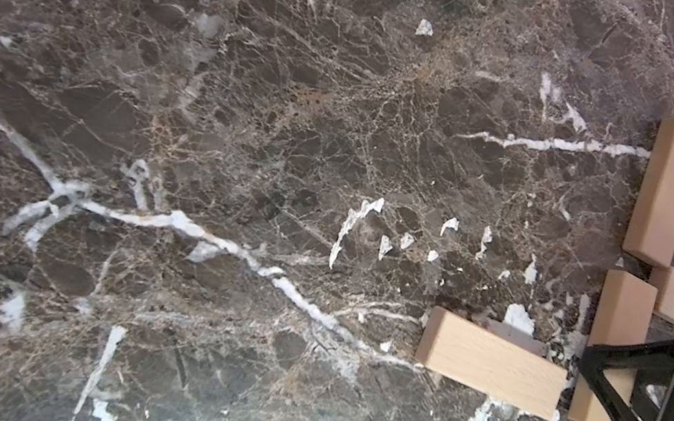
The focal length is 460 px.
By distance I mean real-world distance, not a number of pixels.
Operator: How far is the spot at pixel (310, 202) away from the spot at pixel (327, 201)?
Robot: about 8 millimetres
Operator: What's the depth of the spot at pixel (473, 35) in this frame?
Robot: about 251 millimetres
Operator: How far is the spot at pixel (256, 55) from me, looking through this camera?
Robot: about 221 millimetres
